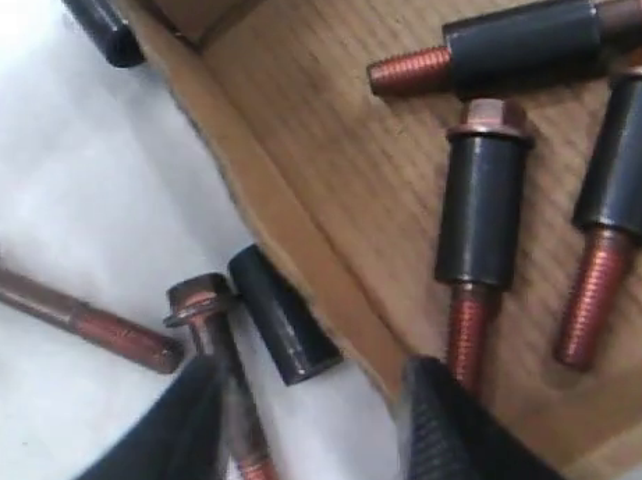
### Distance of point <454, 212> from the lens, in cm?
approximately 16.4 centimetres

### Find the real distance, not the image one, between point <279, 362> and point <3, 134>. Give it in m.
approximately 0.122 metres

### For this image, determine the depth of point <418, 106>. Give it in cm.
approximately 18.8 centimetres

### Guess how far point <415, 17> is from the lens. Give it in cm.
approximately 19.2 centimetres

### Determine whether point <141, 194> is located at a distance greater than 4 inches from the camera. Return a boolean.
true

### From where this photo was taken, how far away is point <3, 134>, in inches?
approximately 8.7 inches

